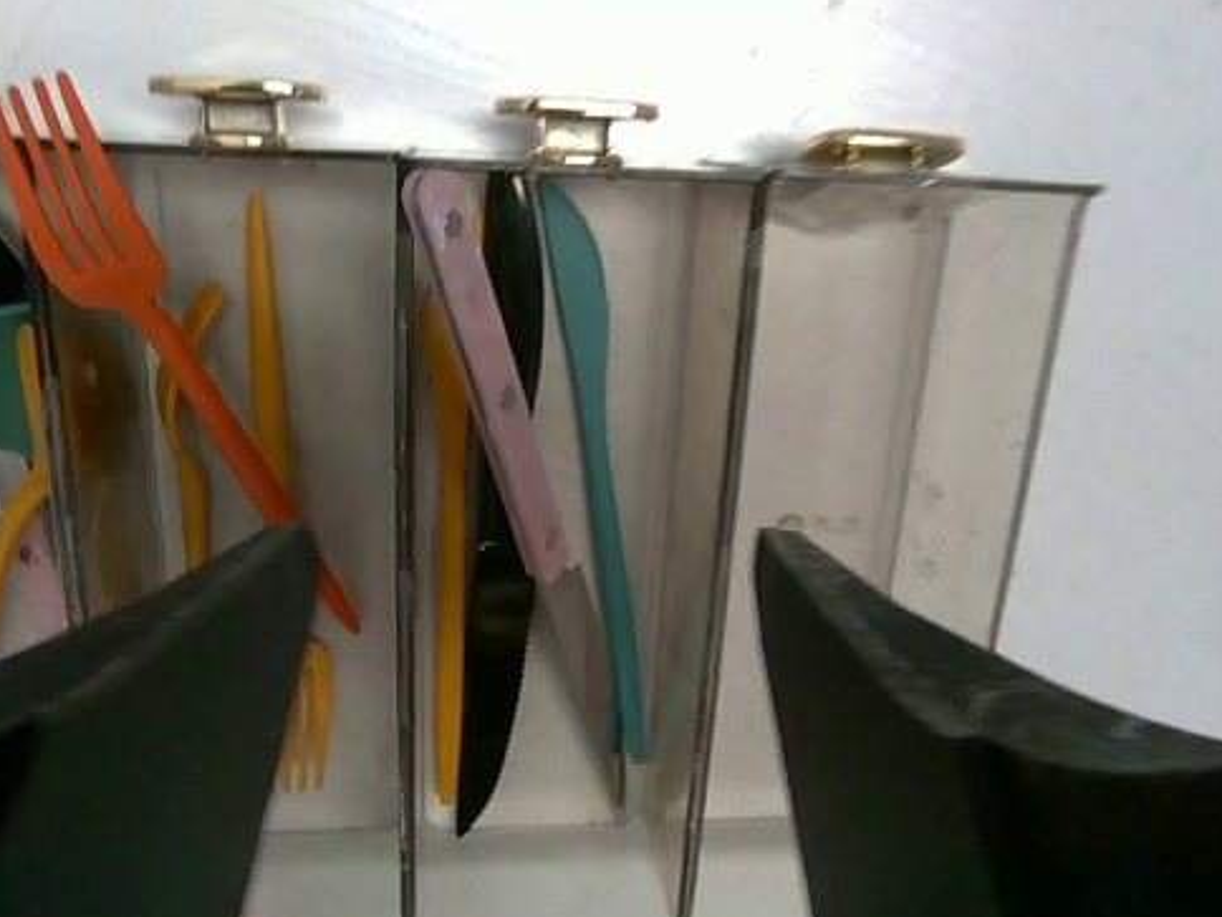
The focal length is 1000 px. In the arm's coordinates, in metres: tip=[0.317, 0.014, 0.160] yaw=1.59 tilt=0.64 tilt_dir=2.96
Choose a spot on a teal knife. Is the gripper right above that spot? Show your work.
Teal knife: pixel (571, 246)
Where the gripper would land: (492, 412)
Offset right in the picture ≈ 0.026 m
Offset up in the picture ≈ 0.036 m
Picture right, in the arm's axes = (cos(yaw), sin(yaw)) = (cos(1.59), sin(1.59)) = (-0.019, 1.000)
Picture up, in the arm's axes = (-sin(yaw), cos(yaw)) = (-1.000, -0.019)
Move = offset right × picture right + offset up × picture up = 0.026 × (-0.019, 1.000) + 0.036 × (-1.000, -0.019) = (-0.036, 0.025) m
New position = tip + move = (0.317, 0.014) + (-0.036, 0.025) = (0.281, 0.039) m
Distance to move = √((-0.036)² + 0.025²) = 0.044 m
Lined up (within 0.02 m)? 0.044 ≥ 0.02, so no
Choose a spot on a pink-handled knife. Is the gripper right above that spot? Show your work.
Pink-handled knife: pixel (443, 203)
Where the gripper would land: (492, 412)
Offset right in the picture ≈ -0.011 m
Offset up in the picture ≈ 0.049 m
Picture right, in the arm's axes = (cos(yaw), sin(yaw)) = (cos(1.59), sin(1.59)) = (-0.019, 1.000)
Picture up, in the arm's axes = (-sin(yaw), cos(yaw)) = (-1.000, -0.019)
Move = offset right × picture right + offset up × picture up = -0.011 × (-0.019, 1.000) + 0.049 × (-1.000, -0.019) = (-0.049, -0.012) m
New position = tip + move = (0.317, 0.014) + (-0.049, -0.012) = (0.268, 0.002) m
Distance to move = √((-0.049)² + (-0.012)²) = 0.050 m
Lined up (within 0.02 m)? 0.050 ≥ 0.02, so no
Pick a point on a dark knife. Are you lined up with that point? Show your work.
Dark knife: pixel (498, 587)
Where the gripper would land: (492, 412)
Offset right in the picture ≈ 0.004 m
Offset up in the picture ≈ -0.067 m
Picture right, in the arm's axes = (cos(yaw), sin(yaw)) = (cos(1.59), sin(1.59)) = (-0.019, 1.000)
Picture up, in the arm's axes = (-sin(yaw), cos(yaw)) = (-1.000, -0.019)
Move = offset right × picture right + offset up × picture up = 0.004 × (-0.019, 1.000) + (-0.067) × (-1.000, -0.019) = (0.067, 0.005) m
New position = tip + move = (0.317, 0.014) + (0.067, 0.005) = (0.384, 0.019) m
Distance to move = √(0.067² + 0.005²) = 0.067 m
Lined up (within 0.02 m)? 0.067 ≥ 0.02, so no
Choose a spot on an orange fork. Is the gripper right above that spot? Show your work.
Orange fork: pixel (99, 253)
Where the gripper would land: (492, 412)
Offset right in the picture ≈ -0.082 m
Offset up in the picture ≈ 0.040 m
Picture right, in the arm's axes = (cos(yaw), sin(yaw)) = (cos(1.59), sin(1.59)) = (-0.019, 1.000)
Picture up, in the arm's axes = (-sin(yaw), cos(yaw)) = (-1.000, -0.019)
Move = offset right × picture right + offset up × picture up = -0.082 × (-0.019, 1.000) + 0.040 × (-1.000, -0.019) = (-0.038, -0.083) m
New position = tip + move = (0.317, 0.014) + (-0.038, -0.083) = (0.279, -0.069) m
Distance to move = √((-0.038)² + (-0.083)²) = 0.091 m
Lined up (within 0.02 m)? 0.091 ≥ 0.02, so no
